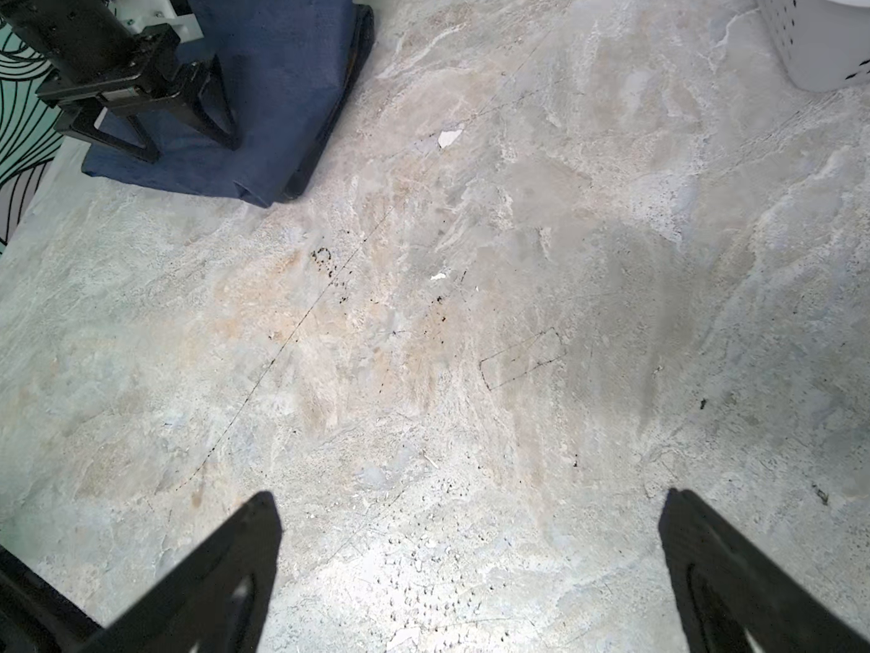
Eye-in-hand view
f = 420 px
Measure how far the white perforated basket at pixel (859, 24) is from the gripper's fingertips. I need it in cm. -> about 26.7 cm
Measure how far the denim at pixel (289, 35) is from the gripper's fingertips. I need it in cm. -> about 42.0 cm
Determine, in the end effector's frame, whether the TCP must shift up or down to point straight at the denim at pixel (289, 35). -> up
